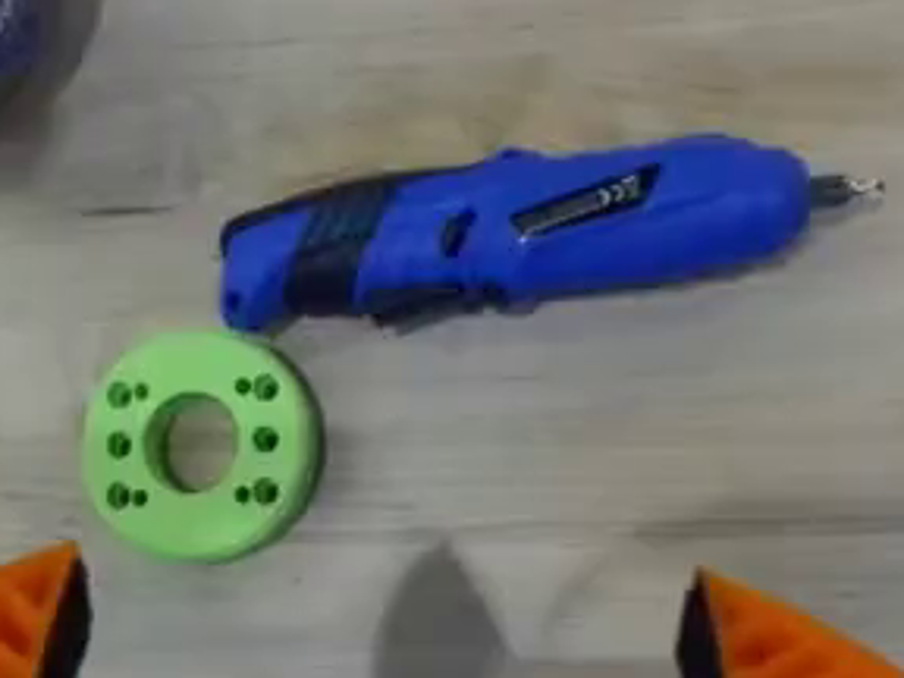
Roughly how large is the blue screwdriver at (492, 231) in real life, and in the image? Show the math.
Actual span ~ 21.5 cm
Opposite edges: (222, 277), (835, 175)
Apparent span = sqrt((835 - 222)**2 + (277 - 175)**2) = 621 px
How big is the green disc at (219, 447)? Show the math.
Actual span ~ 9.1 cm
Opposite edges: (83, 447), (318, 447)
Apparent span = 318 - 83 = 235 px
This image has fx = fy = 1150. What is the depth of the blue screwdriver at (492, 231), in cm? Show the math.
Distance = focal length * actual span / apparent span = 1150 * 21.5 / 621 = 39.8 cm
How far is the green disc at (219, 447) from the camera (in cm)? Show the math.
Distance = focal length * actual span / apparent span = 1150 * 9.1 / 235 = 44.5 cm
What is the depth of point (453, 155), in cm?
43.3
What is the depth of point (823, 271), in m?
0.402
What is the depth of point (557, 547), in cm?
41.4
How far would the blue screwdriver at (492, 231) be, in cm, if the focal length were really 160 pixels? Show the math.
Distance = focal length * actual span / apparent span = 160 * 21.5 / 621 = 5.5 cm
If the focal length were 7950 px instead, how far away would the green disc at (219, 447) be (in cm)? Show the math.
Distance = focal length * actual span / apparent span = 7950 * 9.1 / 235 = 307.9 cm
